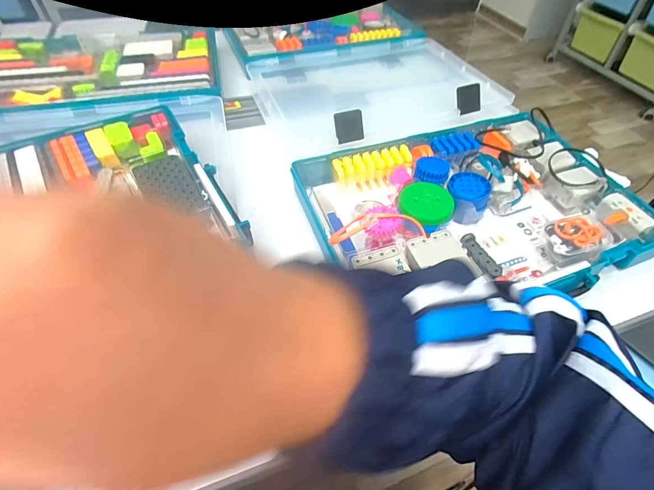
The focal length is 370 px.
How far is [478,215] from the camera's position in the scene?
404mm

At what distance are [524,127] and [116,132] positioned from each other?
52.0cm

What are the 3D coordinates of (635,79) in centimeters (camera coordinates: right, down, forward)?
(154.6, -83.0, 169.4)

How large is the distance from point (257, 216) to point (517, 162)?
323 millimetres

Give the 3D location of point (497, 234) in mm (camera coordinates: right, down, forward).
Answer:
(199, -13, 411)

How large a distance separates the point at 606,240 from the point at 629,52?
204.7 centimetres

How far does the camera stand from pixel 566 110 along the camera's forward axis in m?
1.790

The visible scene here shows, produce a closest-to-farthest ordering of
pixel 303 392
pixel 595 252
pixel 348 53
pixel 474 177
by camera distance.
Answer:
pixel 303 392 < pixel 595 252 < pixel 474 177 < pixel 348 53

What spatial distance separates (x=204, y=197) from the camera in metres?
0.406

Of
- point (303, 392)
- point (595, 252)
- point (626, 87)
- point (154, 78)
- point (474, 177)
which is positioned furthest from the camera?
point (626, 87)

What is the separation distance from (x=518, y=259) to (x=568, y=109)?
1876mm

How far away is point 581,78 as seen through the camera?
1963 mm

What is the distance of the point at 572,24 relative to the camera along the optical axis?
1.942 meters

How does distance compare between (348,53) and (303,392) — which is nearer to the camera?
(303,392)

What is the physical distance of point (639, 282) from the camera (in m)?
0.434

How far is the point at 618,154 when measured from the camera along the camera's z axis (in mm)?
1587

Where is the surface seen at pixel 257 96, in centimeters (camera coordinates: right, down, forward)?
(-10.5, -23.1, 58.5)

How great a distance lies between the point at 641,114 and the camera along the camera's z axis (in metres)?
1.673

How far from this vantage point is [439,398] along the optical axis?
0.402ft

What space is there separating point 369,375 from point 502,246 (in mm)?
348

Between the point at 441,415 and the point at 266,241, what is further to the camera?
the point at 266,241

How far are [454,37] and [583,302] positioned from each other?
2395 mm

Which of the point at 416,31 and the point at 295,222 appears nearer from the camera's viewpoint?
the point at 295,222
